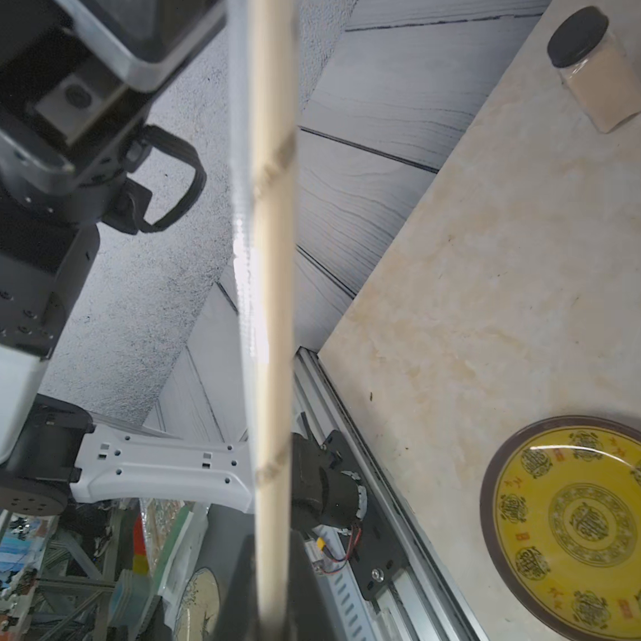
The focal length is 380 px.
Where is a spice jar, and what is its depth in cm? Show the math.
Location: (585, 51)
Edges: (567, 18), (625, 118)
Span in the image = sqrt((625 - 567)^2 + (118 - 18)^2) = 116 px
Physical span ≈ 10.7 cm
Depth = focal length * physical span / span in the image = 380 * 10.7 / 116 = 35.1 cm
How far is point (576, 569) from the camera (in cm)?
28.3
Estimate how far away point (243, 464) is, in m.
0.405
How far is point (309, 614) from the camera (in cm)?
6.7
